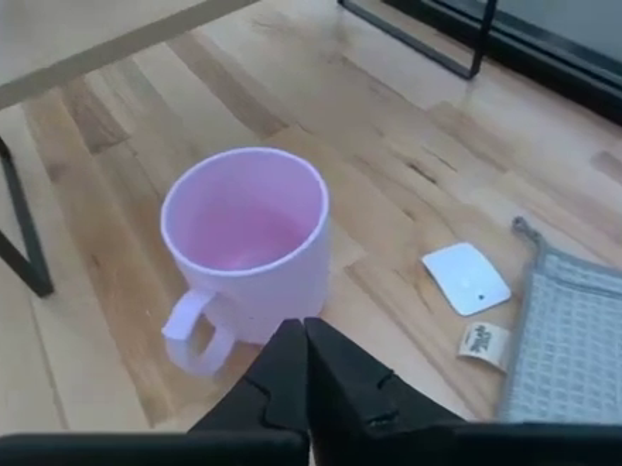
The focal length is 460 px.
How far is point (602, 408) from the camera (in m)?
0.23
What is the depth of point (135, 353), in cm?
29.4
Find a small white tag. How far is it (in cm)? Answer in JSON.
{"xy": [485, 339], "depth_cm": 26.0}
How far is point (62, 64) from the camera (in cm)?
23.5
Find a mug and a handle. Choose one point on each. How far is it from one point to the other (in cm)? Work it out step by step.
Mug: at (246, 204), depth ≈ 27.9 cm
Handle: at (202, 365), depth ≈ 24.4 cm
Offset across the image ≈ 9.2 cm
Depth offset = 27.9 - 24.4 = 3.5 cm
Straight-line distance = √(offset across the image² + depth offset²) = √(9.2² + 3.5²) = 9.8 cm
